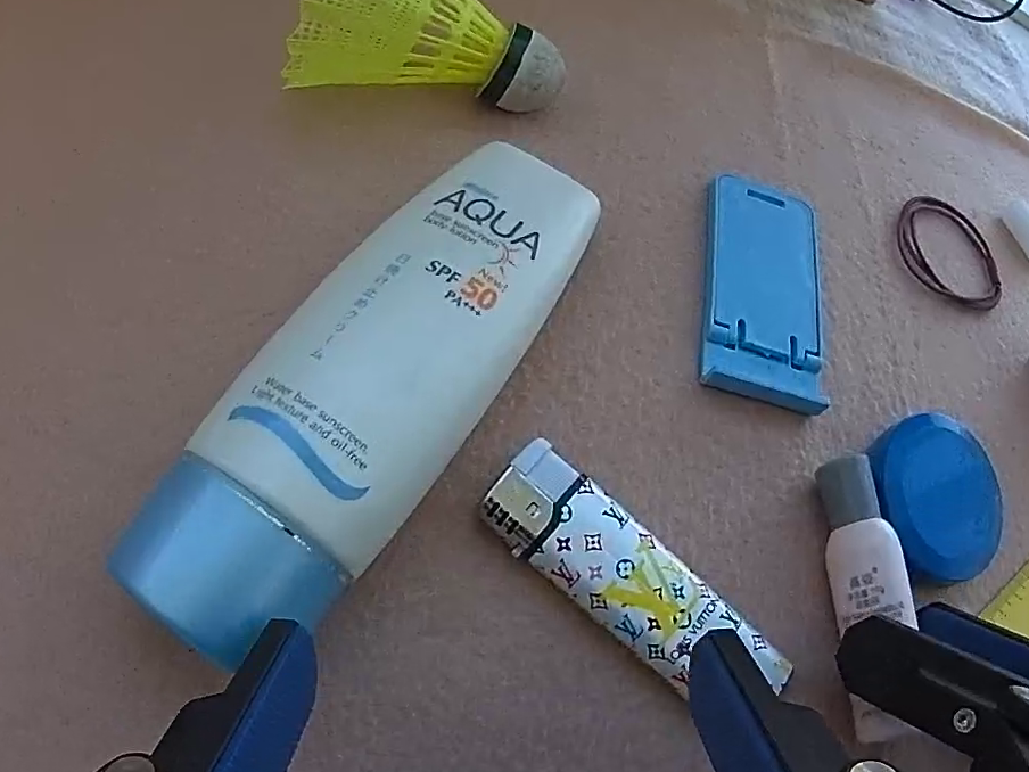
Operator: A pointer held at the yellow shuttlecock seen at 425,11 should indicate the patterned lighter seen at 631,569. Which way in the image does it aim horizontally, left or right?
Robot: right
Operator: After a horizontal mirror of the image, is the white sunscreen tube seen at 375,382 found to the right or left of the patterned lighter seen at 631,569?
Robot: right
